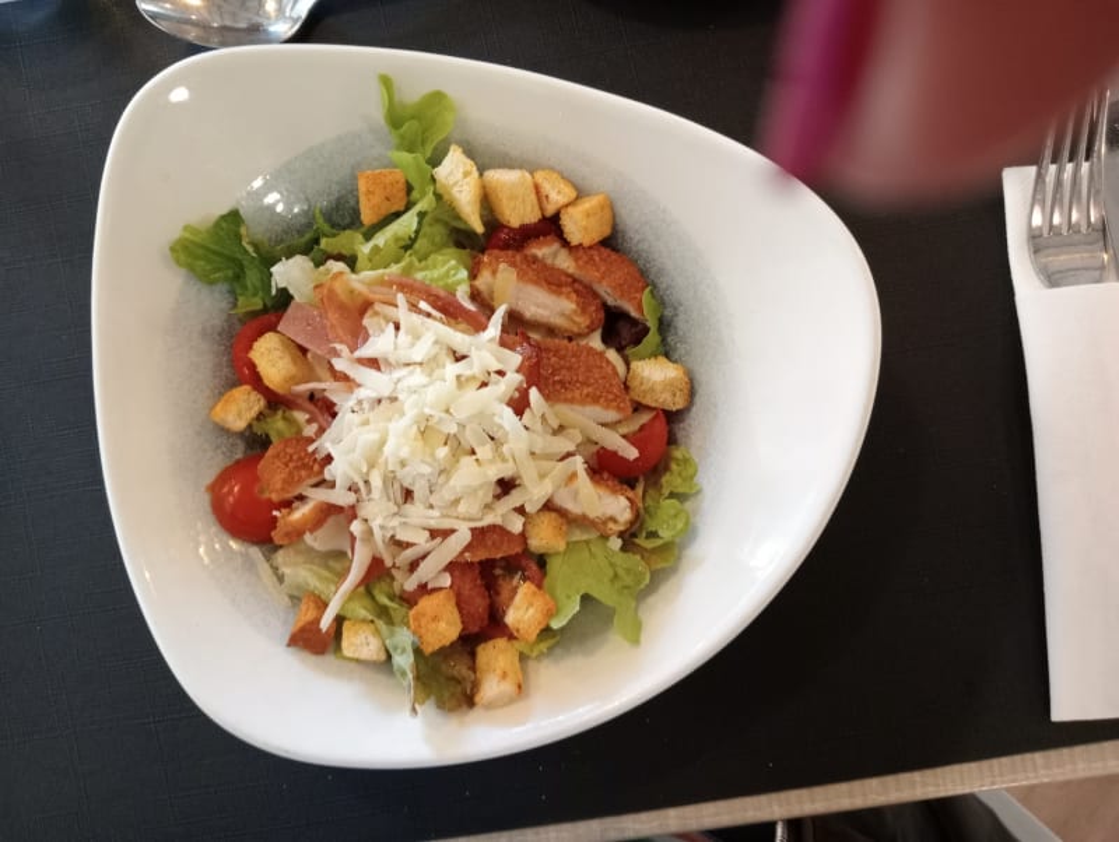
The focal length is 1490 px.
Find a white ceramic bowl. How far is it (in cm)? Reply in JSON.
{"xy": [719, 320], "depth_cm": 48.8}
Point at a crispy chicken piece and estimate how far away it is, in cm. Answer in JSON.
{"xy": [536, 293], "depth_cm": 49.7}
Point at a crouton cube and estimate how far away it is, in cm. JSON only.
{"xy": [460, 186], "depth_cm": 49.0}
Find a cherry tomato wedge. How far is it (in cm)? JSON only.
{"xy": [246, 346], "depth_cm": 50.3}
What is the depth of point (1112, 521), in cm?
50.1
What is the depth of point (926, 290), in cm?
52.7
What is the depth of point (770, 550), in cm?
46.0
